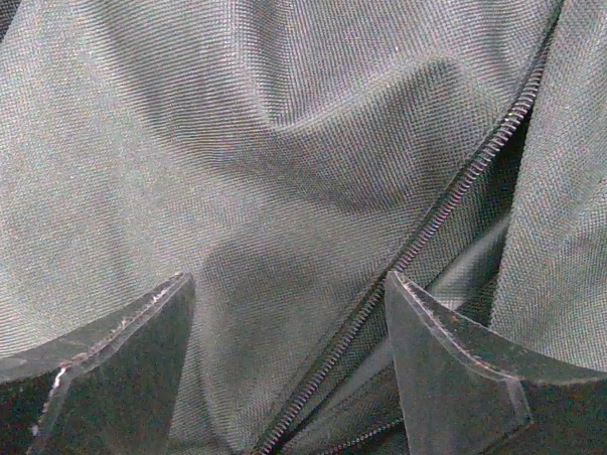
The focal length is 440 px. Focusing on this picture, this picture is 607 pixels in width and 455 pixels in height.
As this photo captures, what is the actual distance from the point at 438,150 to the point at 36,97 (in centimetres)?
13.4

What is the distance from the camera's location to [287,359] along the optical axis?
0.153m

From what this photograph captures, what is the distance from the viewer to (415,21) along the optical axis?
0.119 meters

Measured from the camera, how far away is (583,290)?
0.140 metres

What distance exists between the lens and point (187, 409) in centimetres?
15.6

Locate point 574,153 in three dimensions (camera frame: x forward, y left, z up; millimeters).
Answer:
(119, -76, 21)

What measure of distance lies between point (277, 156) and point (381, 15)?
50 mm

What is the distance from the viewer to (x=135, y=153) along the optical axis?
0.150 metres

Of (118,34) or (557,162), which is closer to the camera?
(557,162)

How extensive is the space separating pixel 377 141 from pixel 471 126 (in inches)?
1.04

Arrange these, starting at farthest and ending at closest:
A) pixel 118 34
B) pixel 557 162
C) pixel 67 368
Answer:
1. pixel 118 34
2. pixel 557 162
3. pixel 67 368

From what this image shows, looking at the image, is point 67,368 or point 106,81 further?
point 106,81

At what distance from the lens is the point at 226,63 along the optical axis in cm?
12.7

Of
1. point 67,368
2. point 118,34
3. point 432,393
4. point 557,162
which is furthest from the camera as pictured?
point 118,34

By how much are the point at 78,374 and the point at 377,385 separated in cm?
10.2

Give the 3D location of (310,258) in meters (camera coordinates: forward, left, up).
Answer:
(0.144, -0.002, -0.010)

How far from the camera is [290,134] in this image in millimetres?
125

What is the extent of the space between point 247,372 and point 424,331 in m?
0.079

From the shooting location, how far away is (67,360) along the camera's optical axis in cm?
7.5

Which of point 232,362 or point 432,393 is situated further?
point 232,362

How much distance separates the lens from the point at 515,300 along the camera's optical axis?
0.458ft

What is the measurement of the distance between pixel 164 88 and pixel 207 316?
0.079m

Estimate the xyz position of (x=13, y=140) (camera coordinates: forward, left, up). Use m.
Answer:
(0.150, 0.100, 0.030)
